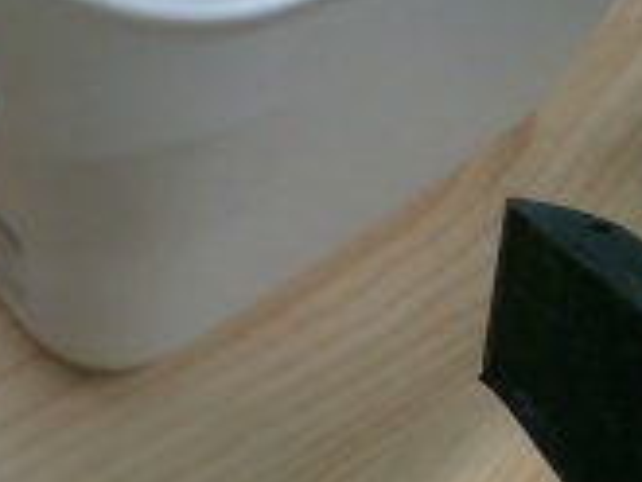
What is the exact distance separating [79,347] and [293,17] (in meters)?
0.13

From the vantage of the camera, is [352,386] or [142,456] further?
[352,386]

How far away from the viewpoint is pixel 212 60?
145 mm

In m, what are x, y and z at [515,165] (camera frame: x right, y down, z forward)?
(0.075, -0.031, 0.359)

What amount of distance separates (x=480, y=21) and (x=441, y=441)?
13.0 centimetres

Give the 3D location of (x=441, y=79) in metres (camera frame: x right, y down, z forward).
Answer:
(0.030, -0.043, 0.231)

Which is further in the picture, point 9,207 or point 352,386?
point 352,386

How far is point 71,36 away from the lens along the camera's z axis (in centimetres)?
13.7

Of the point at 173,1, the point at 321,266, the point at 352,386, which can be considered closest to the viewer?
the point at 352,386

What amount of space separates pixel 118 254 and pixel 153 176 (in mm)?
31

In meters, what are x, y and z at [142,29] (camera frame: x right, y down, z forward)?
(-0.029, -0.035, 0.134)

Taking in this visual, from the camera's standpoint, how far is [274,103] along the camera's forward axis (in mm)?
169

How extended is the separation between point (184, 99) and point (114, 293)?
0.244 feet

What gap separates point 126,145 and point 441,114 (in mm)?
123

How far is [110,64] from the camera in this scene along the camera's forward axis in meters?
0.14

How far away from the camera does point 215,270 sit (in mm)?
221

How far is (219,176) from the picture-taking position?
0.593ft

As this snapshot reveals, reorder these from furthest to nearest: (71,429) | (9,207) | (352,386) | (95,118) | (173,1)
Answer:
(173,1) > (352,386) > (71,429) > (9,207) > (95,118)

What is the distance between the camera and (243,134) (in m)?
0.17

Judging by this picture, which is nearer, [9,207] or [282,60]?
[282,60]

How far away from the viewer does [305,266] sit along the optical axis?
282 mm

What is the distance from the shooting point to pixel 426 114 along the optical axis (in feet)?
0.81

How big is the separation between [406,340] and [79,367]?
4.30 inches
